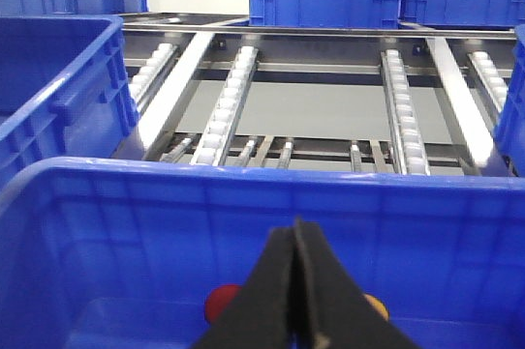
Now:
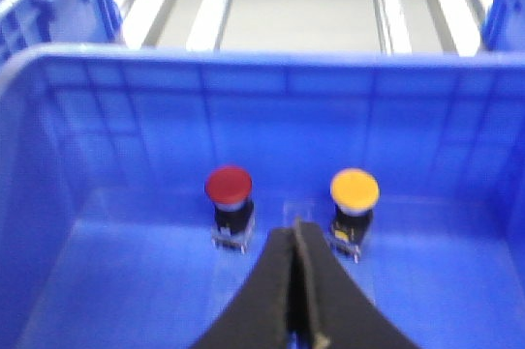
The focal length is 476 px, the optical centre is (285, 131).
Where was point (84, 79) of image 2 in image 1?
[90, 191]
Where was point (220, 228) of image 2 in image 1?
out of view
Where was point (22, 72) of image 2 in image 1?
[28, 187]
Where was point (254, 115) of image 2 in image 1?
[258, 229]
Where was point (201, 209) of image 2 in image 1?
[201, 325]
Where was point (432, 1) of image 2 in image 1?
[443, 100]
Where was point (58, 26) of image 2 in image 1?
[73, 127]
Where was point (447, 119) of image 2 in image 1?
[460, 240]
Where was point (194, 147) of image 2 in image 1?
[196, 259]
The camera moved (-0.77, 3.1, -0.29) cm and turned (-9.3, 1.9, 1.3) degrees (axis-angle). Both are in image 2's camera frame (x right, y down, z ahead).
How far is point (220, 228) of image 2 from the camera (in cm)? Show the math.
Match in image 1: out of view, so can't triangulate
Depth ≈ 41.9 cm
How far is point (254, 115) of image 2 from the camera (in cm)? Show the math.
Match in image 1: (258, 229)
Lens distortion: small
With the camera's turn undone = (258, 229) rotated by (9.3, -1.9, -1.3) degrees = (244, 151)
Disparity in y = 151 − 115 = 36 px
Pixels from centre = 151 − 131 = 20 px
Depth = (focal length × move down − pixels from centre × move ahead) / disparity = (476 × 3.1 − 20 × (-0.29)) / 36 = (1475.6 − (-5.8)) / 36 = 1481.4 / 36 = 41.2 cm
